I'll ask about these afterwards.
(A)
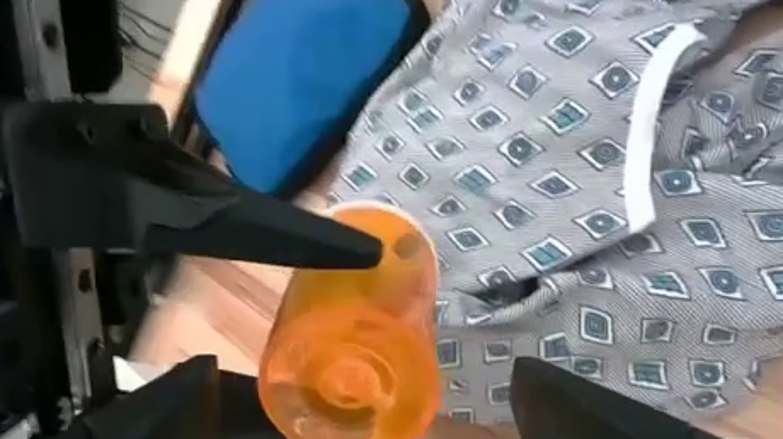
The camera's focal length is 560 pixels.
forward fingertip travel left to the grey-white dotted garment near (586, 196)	186 millimetres
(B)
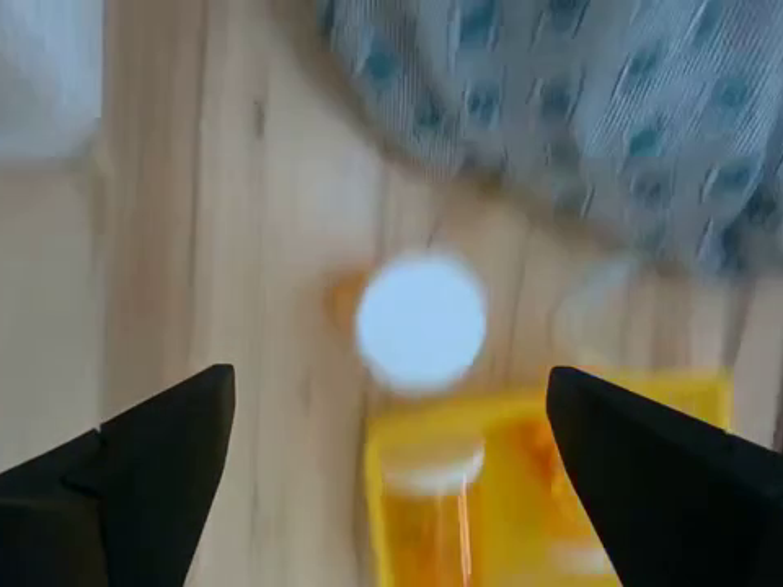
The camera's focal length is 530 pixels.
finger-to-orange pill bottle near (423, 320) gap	67 millimetres
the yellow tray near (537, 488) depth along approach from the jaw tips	106 millimetres
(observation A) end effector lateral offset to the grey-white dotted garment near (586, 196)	right by 129 millimetres
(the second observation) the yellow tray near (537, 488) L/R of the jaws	right
